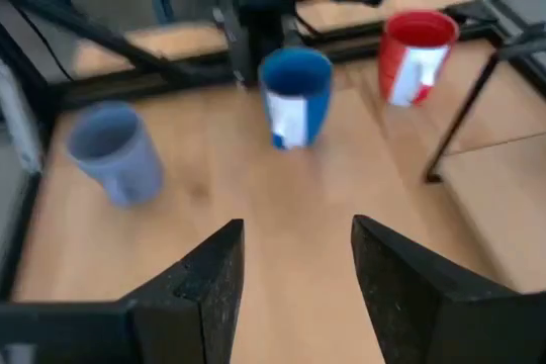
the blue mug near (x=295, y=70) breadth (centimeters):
7.2
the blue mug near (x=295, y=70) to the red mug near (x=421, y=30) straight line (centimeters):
18.3
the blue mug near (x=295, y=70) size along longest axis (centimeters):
12.0
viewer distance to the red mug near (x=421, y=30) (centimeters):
43.5
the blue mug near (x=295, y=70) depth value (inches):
16.0
